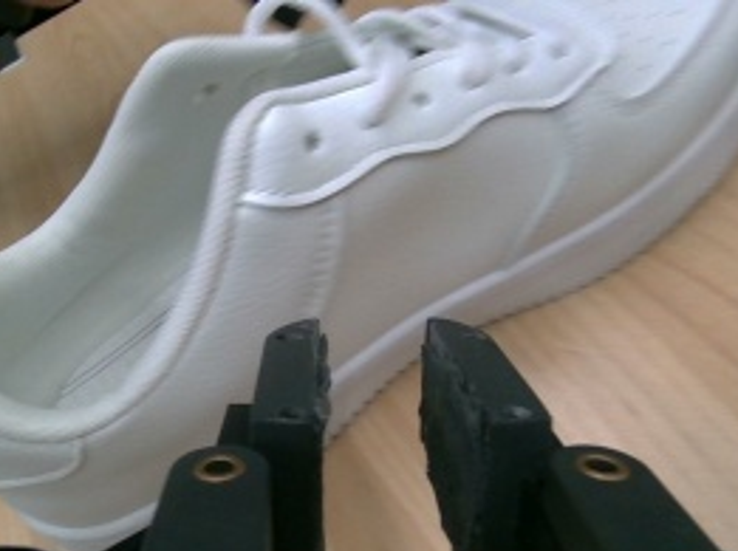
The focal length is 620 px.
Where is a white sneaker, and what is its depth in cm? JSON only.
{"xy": [388, 170], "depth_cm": 13.1}
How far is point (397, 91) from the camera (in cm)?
13.2
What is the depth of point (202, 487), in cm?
6.7
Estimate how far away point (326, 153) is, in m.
0.123
